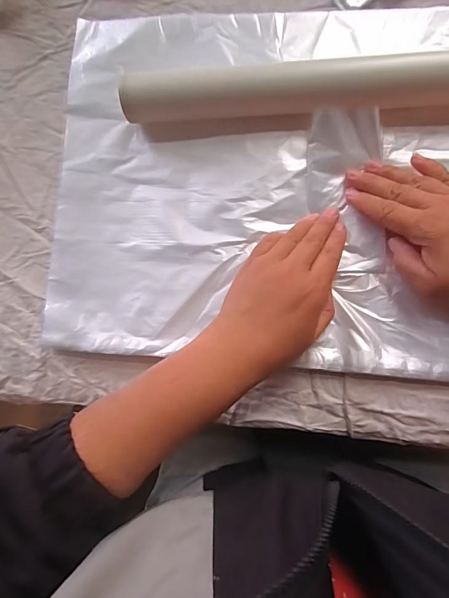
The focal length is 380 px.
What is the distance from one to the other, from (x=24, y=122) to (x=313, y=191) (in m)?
0.288

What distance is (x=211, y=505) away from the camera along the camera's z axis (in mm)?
248

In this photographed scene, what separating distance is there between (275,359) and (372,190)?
157 millimetres

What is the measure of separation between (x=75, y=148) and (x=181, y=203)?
0.115 meters

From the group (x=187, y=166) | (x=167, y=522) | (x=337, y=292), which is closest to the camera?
(x=167, y=522)

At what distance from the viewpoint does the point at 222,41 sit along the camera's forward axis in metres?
0.334

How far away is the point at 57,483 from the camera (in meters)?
0.238

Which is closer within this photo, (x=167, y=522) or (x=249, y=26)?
(x=167, y=522)

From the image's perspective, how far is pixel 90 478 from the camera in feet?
0.801

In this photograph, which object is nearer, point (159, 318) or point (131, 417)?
point (131, 417)

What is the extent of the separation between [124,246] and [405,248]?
0.237 metres

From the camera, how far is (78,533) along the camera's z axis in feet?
0.788

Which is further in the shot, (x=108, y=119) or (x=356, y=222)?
(x=108, y=119)

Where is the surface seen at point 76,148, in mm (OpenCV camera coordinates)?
(-136, -140, 352)

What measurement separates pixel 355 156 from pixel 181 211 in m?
0.156

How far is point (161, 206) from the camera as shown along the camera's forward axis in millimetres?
341

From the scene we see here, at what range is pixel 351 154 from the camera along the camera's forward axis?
308mm

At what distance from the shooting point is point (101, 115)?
1.165 feet

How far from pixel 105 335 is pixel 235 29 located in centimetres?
29.8

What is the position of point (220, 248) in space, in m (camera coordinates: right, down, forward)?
(-0.003, -0.044, 0.327)

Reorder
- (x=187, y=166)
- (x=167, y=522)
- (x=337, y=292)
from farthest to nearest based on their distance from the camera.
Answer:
1. (x=187, y=166)
2. (x=337, y=292)
3. (x=167, y=522)

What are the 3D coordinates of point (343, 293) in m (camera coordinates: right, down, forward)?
(0.098, -0.005, 0.308)

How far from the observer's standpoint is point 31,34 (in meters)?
0.380
